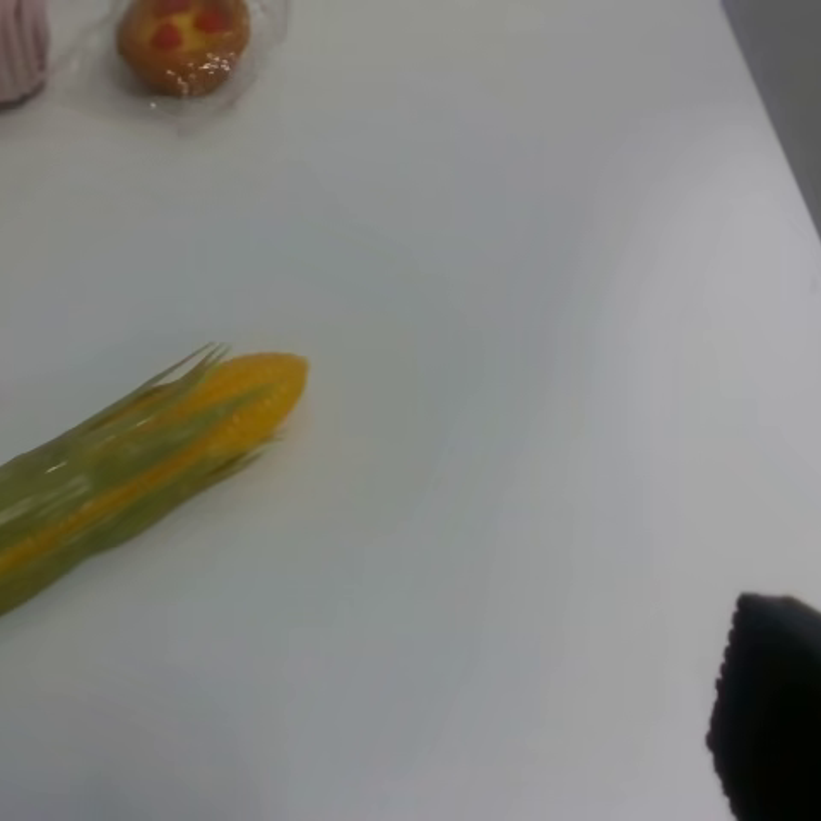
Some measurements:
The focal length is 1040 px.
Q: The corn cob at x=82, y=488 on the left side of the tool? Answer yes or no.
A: yes
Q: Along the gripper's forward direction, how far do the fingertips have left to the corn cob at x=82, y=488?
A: 9.8 in
